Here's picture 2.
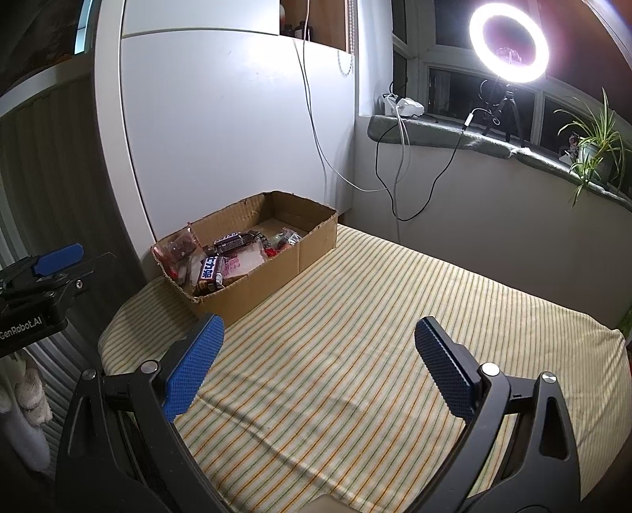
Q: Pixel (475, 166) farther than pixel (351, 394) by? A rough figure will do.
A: Approx. 32 cm
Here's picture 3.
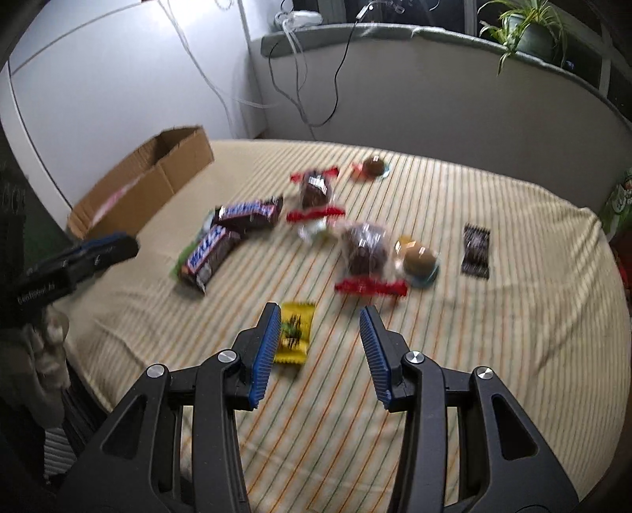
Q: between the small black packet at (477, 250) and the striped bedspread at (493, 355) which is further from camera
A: The small black packet
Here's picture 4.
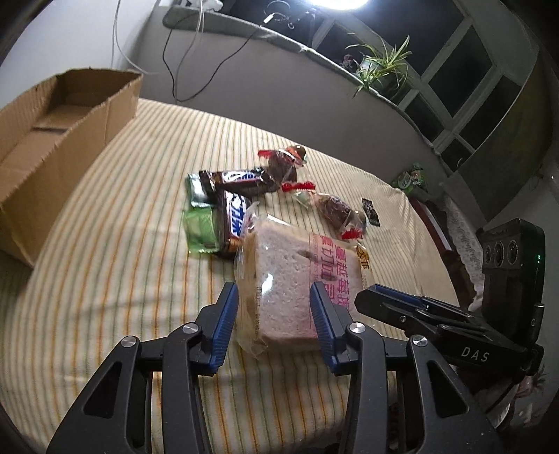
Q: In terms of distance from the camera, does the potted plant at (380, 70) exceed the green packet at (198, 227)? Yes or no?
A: Yes
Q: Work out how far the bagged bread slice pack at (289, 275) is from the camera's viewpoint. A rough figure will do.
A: Approx. 14 cm
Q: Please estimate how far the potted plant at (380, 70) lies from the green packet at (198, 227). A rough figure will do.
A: Approx. 73 cm
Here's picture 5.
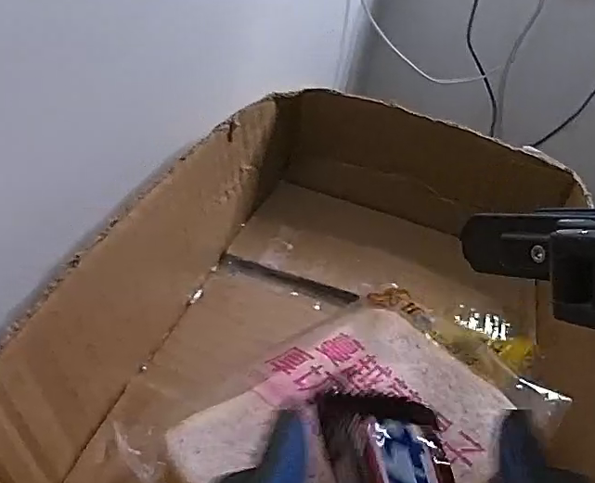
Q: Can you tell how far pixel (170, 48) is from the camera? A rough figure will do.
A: Approx. 23 cm
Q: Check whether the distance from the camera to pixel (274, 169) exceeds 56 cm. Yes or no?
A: No
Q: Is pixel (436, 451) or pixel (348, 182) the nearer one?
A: Pixel (436, 451)
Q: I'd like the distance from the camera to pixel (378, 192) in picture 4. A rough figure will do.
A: Approx. 43 cm
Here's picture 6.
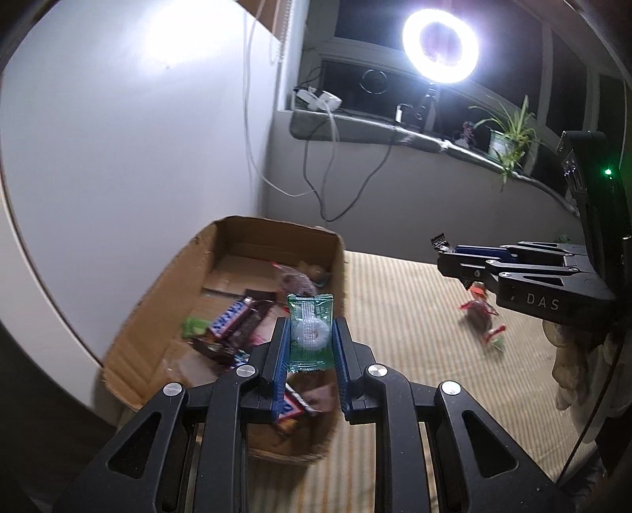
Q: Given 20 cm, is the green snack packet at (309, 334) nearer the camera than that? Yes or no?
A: Yes
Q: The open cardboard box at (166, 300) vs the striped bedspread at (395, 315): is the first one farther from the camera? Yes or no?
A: No
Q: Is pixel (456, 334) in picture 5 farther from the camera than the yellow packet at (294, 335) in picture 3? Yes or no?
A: Yes
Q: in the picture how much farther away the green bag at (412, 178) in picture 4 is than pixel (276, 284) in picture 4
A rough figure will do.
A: Approx. 72 cm
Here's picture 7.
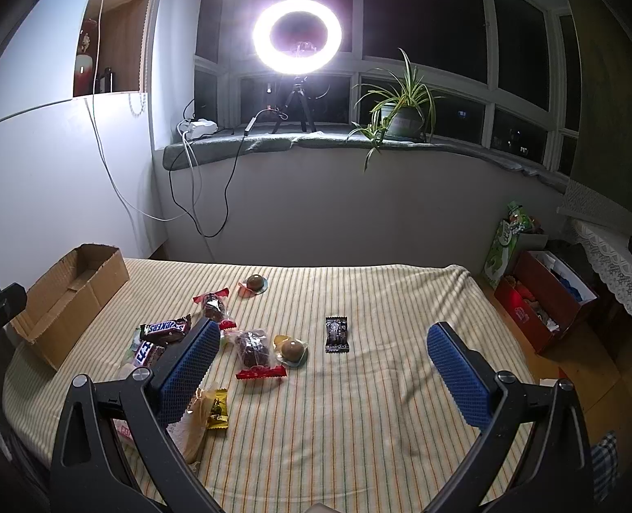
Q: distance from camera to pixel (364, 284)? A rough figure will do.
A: Approx. 39 cm
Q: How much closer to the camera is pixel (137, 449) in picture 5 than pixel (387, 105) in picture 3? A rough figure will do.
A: 37 cm
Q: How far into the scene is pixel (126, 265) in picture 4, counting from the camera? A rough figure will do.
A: Approx. 12 cm
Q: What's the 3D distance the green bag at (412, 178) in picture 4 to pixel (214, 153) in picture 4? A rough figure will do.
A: Approx. 96 cm
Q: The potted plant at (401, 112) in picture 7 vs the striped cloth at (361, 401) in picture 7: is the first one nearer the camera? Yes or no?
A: No
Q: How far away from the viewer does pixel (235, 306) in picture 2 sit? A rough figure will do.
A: Approx. 26 cm
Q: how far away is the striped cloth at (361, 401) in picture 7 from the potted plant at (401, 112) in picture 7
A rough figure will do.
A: Approx. 65 cm
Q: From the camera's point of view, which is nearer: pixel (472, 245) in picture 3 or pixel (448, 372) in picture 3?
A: Pixel (448, 372) in picture 3
